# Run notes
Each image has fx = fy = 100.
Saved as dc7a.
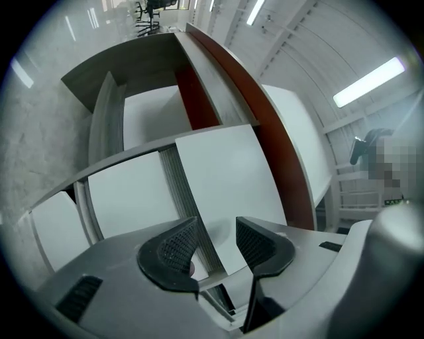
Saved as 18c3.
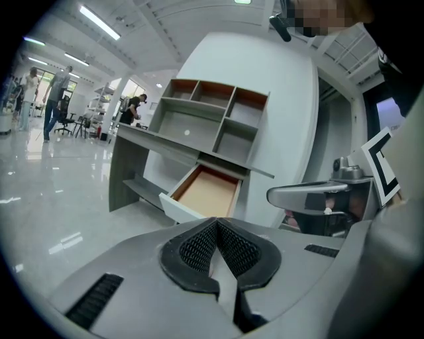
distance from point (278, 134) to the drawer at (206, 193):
72.8 centimetres
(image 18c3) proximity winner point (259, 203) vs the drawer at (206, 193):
The drawer at (206, 193)
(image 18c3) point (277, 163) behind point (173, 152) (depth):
30.5 centimetres
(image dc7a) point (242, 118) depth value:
15.7 centimetres
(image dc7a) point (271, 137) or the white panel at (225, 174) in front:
The white panel at (225, 174)
